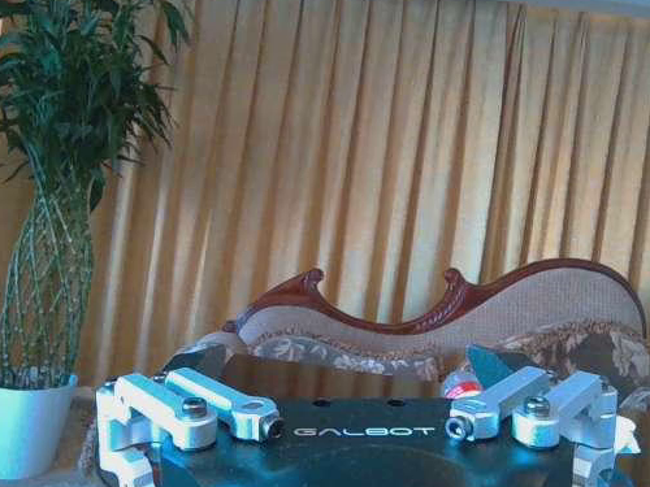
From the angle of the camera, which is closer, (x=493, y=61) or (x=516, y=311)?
(x=516, y=311)

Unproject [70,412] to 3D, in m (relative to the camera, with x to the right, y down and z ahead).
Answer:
(-1.211, 0.806, 2.432)

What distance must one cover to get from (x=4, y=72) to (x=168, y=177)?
37.08 inches

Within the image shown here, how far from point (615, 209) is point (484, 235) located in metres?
0.725

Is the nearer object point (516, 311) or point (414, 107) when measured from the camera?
point (516, 311)

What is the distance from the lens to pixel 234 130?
263.3 centimetres

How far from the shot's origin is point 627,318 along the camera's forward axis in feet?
6.649

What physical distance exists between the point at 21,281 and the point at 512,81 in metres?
2.453

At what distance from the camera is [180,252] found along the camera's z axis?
8.685 feet

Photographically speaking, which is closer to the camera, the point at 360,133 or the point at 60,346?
the point at 60,346

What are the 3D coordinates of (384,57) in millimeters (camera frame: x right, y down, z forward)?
(304, -958, 2622)

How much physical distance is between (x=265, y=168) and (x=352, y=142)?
0.467 metres

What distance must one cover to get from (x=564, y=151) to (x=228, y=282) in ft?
6.149

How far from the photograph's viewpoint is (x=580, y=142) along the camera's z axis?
2652 mm

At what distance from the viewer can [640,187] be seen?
2.639m

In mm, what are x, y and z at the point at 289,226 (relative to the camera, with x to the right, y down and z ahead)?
(-184, -88, 2637)

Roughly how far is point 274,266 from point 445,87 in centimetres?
127.1

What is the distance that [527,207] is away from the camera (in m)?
2.657

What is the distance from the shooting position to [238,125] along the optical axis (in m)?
2.633

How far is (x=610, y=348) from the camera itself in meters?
1.808

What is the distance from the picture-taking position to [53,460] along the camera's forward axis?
200.5 centimetres
